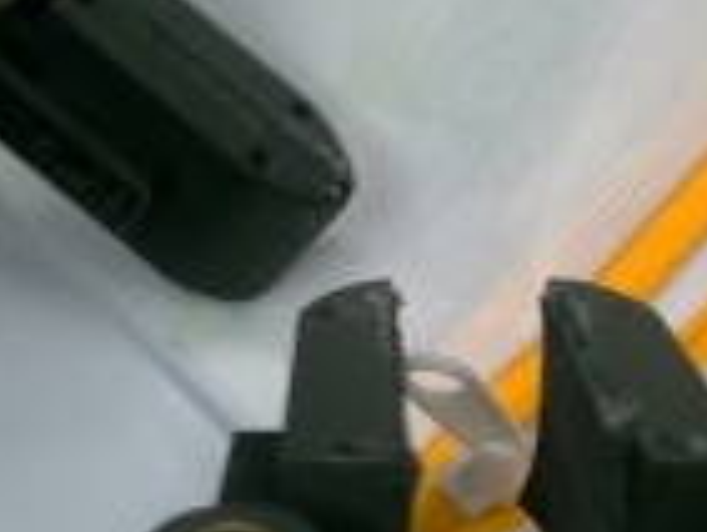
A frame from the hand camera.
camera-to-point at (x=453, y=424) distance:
10.1 cm.
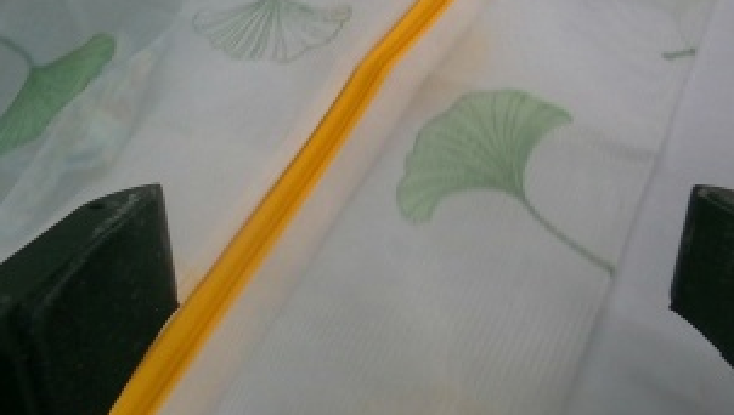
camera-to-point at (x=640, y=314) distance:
11.4 cm.
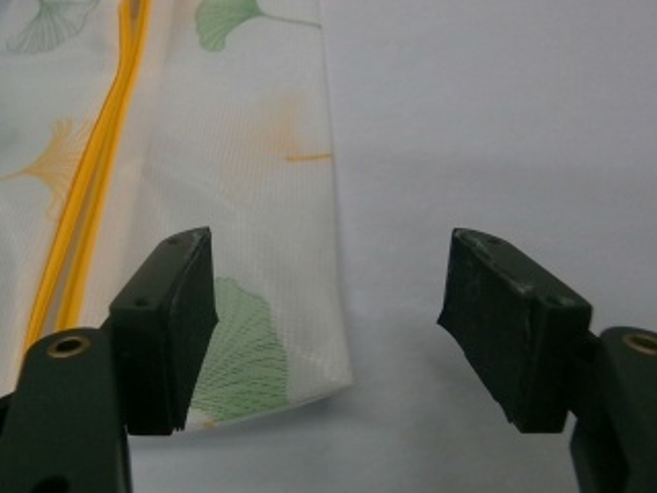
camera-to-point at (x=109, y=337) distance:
6.6 cm.
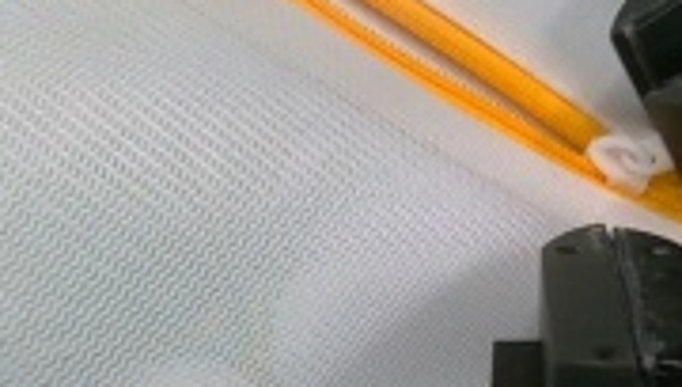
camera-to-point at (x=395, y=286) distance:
10.4 cm.
